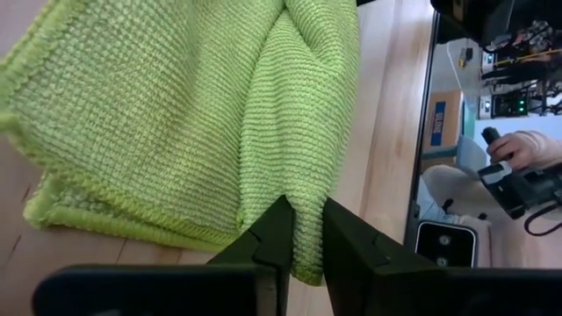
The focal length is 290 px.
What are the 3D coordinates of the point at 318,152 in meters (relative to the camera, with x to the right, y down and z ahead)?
(0.012, -0.003, 0.100)

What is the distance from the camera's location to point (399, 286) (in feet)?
0.153

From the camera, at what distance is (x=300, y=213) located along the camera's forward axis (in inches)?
3.74

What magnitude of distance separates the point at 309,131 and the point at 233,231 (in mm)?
56

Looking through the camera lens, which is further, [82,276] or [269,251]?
[269,251]

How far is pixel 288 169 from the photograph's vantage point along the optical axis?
10.1 cm

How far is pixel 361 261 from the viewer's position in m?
0.063

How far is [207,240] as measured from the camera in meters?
0.115

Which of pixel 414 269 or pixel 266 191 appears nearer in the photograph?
pixel 414 269

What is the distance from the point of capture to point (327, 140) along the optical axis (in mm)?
102

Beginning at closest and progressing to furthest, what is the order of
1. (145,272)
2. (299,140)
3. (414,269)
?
(145,272)
(414,269)
(299,140)

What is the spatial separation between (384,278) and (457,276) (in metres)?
0.019

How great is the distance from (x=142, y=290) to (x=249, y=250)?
31 mm

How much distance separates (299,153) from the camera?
101 millimetres

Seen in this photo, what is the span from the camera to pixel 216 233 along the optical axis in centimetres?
11.8

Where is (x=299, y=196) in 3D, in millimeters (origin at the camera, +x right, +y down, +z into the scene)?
(6, 12, 97)

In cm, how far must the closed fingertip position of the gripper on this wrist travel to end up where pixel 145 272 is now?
8.0

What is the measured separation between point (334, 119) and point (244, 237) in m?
0.056

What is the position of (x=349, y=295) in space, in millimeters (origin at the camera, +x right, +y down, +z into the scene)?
(17, 33, 70)

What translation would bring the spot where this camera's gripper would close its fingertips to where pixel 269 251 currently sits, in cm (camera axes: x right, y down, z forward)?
(-1.3, 0.2, -4.5)

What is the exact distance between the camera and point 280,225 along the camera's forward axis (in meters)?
0.079

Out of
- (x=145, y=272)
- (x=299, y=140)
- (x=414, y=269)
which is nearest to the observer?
(x=145, y=272)

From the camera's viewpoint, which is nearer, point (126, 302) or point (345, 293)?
point (126, 302)

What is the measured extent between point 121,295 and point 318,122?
0.081 metres
